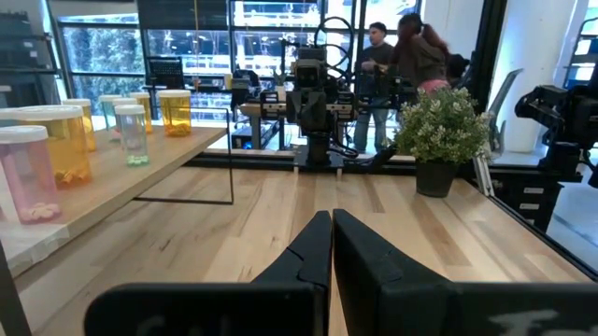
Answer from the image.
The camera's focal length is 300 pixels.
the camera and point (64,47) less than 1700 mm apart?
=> nope
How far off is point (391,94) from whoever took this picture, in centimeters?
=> It's 211.6 cm away.
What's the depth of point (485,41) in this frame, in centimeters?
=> Around 66.0 cm.
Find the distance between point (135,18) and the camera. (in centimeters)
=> Around 372.6 cm.
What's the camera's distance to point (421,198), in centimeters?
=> The depth is 62.6 cm.
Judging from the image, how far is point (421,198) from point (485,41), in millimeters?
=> Around 378 mm, point to point.
